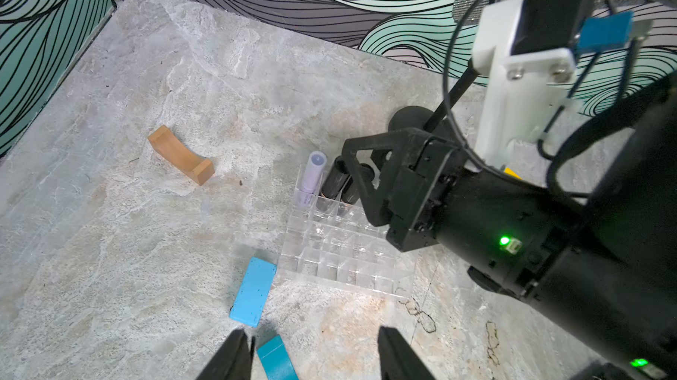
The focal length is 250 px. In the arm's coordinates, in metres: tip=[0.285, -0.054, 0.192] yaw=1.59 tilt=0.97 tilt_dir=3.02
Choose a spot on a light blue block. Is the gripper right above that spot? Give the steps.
Light blue block: at (254, 291)
Going straight down, the gripper lands at: (280, 340)
Offset right in the picture ≈ -0.028 m
Offset up in the picture ≈ 0.041 m
Picture right, in the arm's axes = (cos(yaw), sin(yaw)) = (cos(1.59), sin(1.59)) = (-0.019, 1.000)
Picture up, in the arm's axes = (-sin(yaw), cos(yaw)) = (-1.000, -0.019)
Move = offset right × picture right + offset up × picture up = -0.028 × (-0.019, 1.000) + 0.041 × (-1.000, -0.019) = (-0.040, -0.029) m
Goal = tip + move = (0.285, -0.054) + (-0.040, -0.029) = (0.245, -0.083) m
Distance to move = √((-0.040)² + (-0.029)²) = 0.049 m
Lined up (within 0.02 m)? 0.049 ≥ 0.02, so no
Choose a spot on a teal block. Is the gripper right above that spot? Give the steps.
Teal block: at (281, 377)
Going straight down, the gripper lands at: (280, 340)
Offset right in the picture ≈ 0.003 m
Offset up in the picture ≈ -0.028 m
Picture right, in the arm's axes = (cos(yaw), sin(yaw)) = (cos(1.59), sin(1.59)) = (-0.019, 1.000)
Picture up, in the arm's axes = (-sin(yaw), cos(yaw)) = (-1.000, -0.019)
Move = offset right × picture right + offset up × picture up = 0.003 × (-0.019, 1.000) + (-0.028) × (-1.000, -0.019) = (0.028, 0.004) m
Goal = tip + move = (0.285, -0.054) + (0.028, 0.004) = (0.313, -0.050) m
Distance to move = √(0.028² + 0.004²) = 0.028 m
Lined up (within 0.02 m)? 0.028 ≥ 0.02, so no
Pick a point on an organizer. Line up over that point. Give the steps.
Organizer: at (342, 249)
Going straight down, the gripper lands at: (280, 340)
Offset right in the picture ≈ 0.073 m
Offset up in the picture ≈ 0.093 m
Picture right, in the arm's axes = (cos(yaw), sin(yaw)) = (cos(1.59), sin(1.59)) = (-0.019, 1.000)
Picture up, in the arm's axes = (-sin(yaw), cos(yaw)) = (-1.000, -0.019)
Move = offset right × picture right + offset up × picture up = 0.073 × (-0.019, 1.000) + 0.093 × (-1.000, -0.019) = (-0.094, 0.071) m
Goal = tip + move = (0.285, -0.054) + (-0.094, 0.071) = (0.191, 0.017) m
Distance to move = √((-0.094)² + 0.071²) = 0.118 m
Lined up before moving (within 0.02 m)? 0.118 ≥ 0.02, so no
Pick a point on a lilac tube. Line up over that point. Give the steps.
Lilac tube: at (311, 175)
Going straight down, the gripper lands at: (280, 340)
Offset right in the picture ≈ 0.017 m
Offset up in the picture ≈ 0.133 m
Picture right, in the arm's axes = (cos(yaw), sin(yaw)) = (cos(1.59), sin(1.59)) = (-0.019, 1.000)
Picture up, in the arm's axes = (-sin(yaw), cos(yaw)) = (-1.000, -0.019)
Move = offset right × picture right + offset up × picture up = 0.017 × (-0.019, 1.000) + 0.133 × (-1.000, -0.019) = (-0.133, 0.014) m
Goal = tip + move = (0.285, -0.054) + (-0.133, 0.014) = (0.152, -0.040) m
Distance to move = √((-0.133)² + 0.014²) = 0.134 m
Lined up before moving (within 0.02 m)? 0.134 ≥ 0.02, so no
